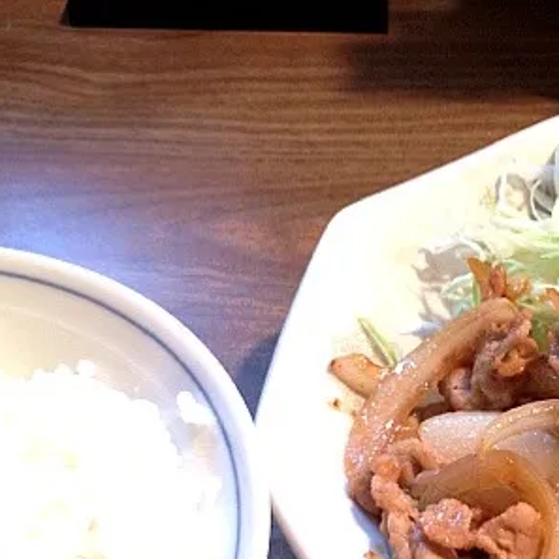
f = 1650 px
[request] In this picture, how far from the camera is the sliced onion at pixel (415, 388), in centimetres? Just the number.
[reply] 42.2
